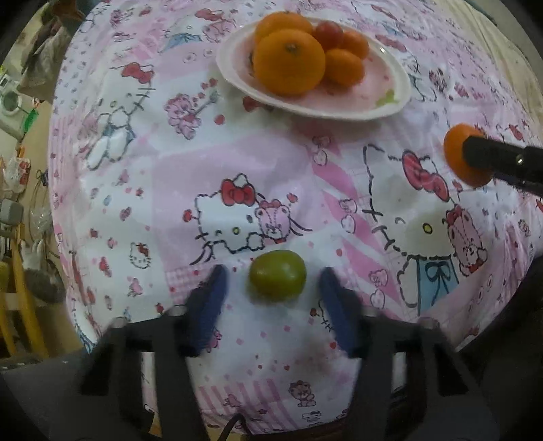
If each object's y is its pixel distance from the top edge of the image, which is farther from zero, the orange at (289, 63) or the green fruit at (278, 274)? the green fruit
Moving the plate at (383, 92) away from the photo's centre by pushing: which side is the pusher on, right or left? left
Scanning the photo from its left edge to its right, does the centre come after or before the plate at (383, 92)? before
